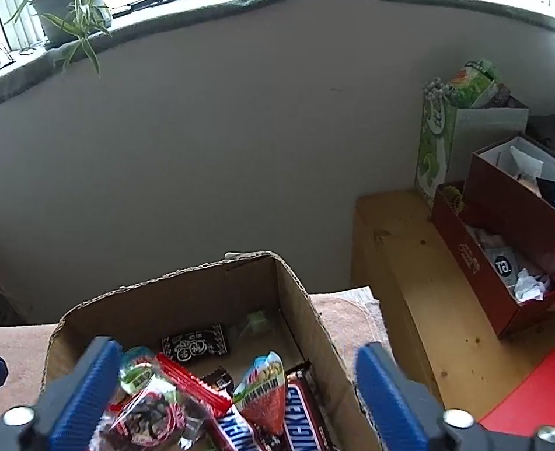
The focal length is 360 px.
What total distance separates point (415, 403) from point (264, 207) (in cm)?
69.9

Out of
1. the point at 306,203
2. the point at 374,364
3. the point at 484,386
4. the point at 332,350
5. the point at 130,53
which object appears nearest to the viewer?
the point at 374,364

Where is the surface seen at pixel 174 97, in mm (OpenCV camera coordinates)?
(-175, -227, 586)

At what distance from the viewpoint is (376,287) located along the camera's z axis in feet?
2.380

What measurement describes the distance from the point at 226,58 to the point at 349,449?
57.6 cm

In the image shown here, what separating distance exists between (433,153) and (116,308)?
65.3cm

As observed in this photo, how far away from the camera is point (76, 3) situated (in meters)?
0.370

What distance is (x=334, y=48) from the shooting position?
574 mm

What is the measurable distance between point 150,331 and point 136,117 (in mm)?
471

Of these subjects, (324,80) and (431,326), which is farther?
(324,80)

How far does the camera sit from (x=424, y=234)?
680 mm

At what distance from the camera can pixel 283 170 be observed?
0.720 meters

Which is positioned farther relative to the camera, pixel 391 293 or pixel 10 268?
pixel 10 268

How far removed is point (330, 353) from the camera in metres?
0.185

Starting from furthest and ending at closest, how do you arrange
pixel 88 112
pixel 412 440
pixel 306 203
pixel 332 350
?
1. pixel 306 203
2. pixel 88 112
3. pixel 332 350
4. pixel 412 440

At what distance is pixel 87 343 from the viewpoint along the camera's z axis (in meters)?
0.231

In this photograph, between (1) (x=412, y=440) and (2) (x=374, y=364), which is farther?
(2) (x=374, y=364)

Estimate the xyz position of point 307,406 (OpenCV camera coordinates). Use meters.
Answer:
(0.020, 0.105, 0.192)

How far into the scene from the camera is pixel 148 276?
84.5cm

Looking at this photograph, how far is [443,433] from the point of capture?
0.220 ft

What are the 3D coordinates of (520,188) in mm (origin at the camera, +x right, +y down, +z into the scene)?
(379, -63, 465)

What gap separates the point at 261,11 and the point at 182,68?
16.5cm

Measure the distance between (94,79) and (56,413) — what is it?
0.614m
